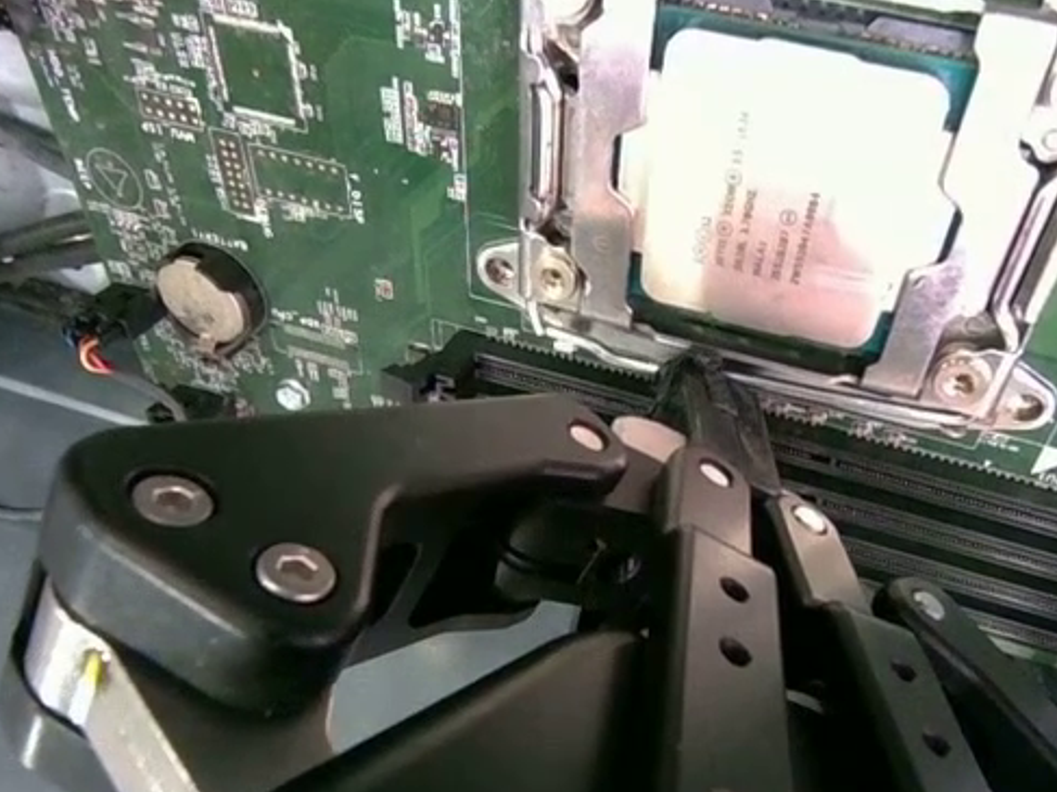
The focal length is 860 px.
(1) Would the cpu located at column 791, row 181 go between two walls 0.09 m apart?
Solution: yes
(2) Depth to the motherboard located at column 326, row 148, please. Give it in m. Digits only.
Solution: 0.153
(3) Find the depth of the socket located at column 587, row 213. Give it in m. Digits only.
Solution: 0.138
